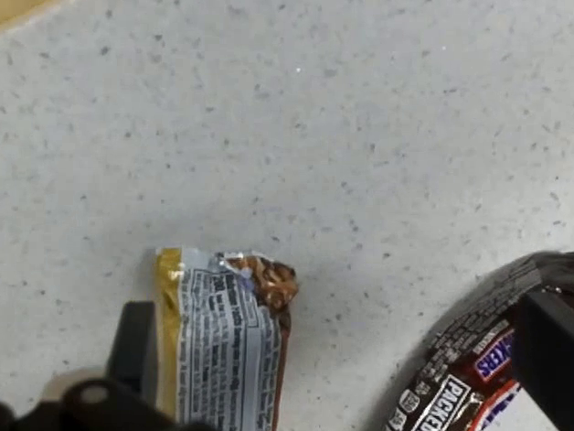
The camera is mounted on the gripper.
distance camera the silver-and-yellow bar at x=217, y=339 221 mm.
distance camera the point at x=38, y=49 195 mm.
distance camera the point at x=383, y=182 240 mm.
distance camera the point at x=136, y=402 107 mm.
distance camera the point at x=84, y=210 218 mm.
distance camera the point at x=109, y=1 195 mm.
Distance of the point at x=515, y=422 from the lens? 303 mm.
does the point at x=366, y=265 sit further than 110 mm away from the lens Yes.
